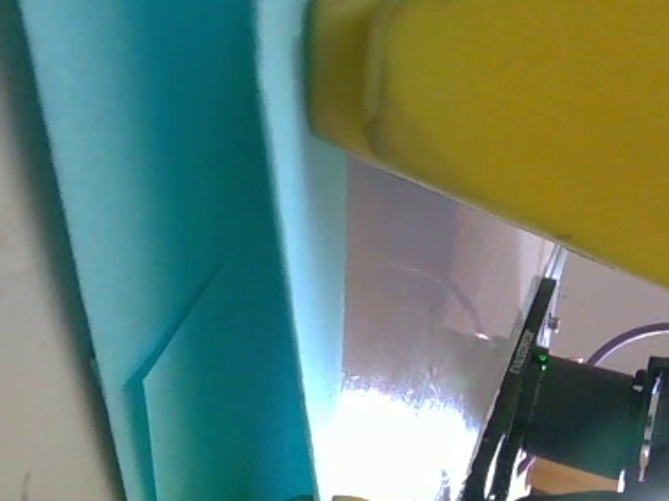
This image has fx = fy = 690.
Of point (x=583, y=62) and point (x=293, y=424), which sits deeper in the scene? point (x=293, y=424)
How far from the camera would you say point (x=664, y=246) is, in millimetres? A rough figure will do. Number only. 53
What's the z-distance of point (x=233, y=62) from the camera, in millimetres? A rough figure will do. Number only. 62
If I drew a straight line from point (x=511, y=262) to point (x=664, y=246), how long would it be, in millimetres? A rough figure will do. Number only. 257
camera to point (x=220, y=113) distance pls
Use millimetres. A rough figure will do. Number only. 63
